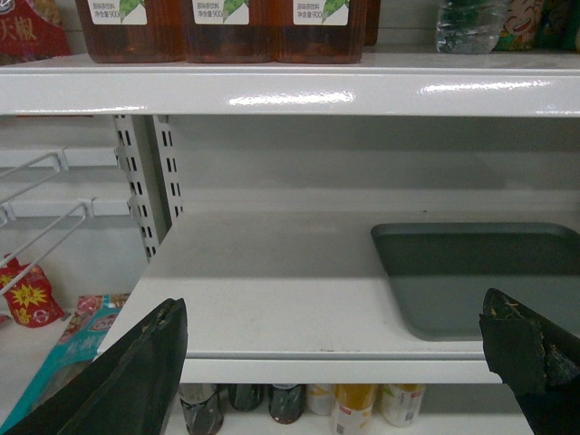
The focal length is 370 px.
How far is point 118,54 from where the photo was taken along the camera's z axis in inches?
10.68

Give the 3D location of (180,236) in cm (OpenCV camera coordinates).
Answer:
(-19.9, 1.8, 61.6)

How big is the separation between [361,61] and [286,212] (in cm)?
40.7

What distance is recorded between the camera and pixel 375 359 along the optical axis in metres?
0.400

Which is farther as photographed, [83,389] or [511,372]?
[511,372]

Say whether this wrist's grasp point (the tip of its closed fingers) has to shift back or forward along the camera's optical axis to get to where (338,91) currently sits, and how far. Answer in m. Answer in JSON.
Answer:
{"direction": "forward", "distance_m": 0.151}

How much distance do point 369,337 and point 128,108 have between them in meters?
0.332

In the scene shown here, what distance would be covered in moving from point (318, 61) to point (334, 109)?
0.058 metres

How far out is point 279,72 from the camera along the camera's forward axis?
0.813 feet

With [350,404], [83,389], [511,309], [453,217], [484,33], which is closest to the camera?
[83,389]

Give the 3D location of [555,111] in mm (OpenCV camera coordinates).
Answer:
(177, -79, 252)

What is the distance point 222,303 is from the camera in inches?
18.54

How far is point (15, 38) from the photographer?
466 millimetres

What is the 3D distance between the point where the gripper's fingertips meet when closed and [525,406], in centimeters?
5.0

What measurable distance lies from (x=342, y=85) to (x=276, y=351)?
0.285 meters

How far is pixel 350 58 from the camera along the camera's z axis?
0.287 m

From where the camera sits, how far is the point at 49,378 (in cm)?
60.9

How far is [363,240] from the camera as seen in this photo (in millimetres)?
603

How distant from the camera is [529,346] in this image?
0.266 feet

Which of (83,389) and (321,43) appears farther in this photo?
(321,43)

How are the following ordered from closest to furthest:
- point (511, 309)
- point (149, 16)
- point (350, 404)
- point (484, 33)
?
point (511, 309)
point (149, 16)
point (484, 33)
point (350, 404)

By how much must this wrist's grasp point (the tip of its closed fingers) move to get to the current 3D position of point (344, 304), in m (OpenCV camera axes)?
(0.049, 0.078, 0.367)

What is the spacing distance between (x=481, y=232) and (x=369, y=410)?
0.346m

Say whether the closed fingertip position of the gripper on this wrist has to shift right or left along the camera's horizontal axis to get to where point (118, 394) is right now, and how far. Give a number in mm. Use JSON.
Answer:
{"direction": "left", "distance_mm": 43}

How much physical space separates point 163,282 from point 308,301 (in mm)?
206

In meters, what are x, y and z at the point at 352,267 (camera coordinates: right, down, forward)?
(0.077, 0.062, 0.537)

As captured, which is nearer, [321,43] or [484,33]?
[321,43]
